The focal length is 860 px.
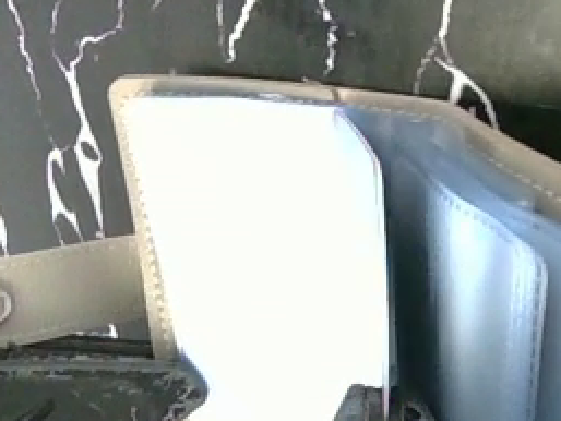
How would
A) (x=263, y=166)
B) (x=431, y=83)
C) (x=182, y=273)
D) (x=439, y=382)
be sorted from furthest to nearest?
(x=182, y=273) > (x=263, y=166) > (x=431, y=83) > (x=439, y=382)

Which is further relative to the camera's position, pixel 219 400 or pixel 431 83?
pixel 219 400

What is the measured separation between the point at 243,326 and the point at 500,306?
0.300 feet

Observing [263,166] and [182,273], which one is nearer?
[263,166]

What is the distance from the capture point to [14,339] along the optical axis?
7.78 inches

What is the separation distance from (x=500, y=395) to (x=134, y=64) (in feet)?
0.43

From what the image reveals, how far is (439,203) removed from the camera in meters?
0.12

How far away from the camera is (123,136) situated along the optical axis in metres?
0.19

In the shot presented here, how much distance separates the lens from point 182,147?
181mm

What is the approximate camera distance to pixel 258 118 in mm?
171

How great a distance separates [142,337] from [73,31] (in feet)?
0.26

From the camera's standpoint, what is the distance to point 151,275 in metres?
0.20

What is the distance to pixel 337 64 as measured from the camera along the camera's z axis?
0.17 meters

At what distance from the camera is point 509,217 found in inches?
4.20

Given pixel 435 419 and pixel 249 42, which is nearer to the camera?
pixel 435 419

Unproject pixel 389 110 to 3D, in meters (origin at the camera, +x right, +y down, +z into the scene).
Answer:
(0.020, -0.018, 0.156)

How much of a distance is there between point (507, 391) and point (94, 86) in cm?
14.7

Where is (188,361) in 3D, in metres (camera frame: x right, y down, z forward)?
(-0.022, 0.036, 0.207)

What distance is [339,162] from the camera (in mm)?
162

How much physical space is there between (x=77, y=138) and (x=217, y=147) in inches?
2.78

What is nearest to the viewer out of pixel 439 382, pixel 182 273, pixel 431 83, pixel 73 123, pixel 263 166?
pixel 439 382

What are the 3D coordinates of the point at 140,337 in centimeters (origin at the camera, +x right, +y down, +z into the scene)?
(-3.7, 3.4, 23.5)

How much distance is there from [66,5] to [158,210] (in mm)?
64
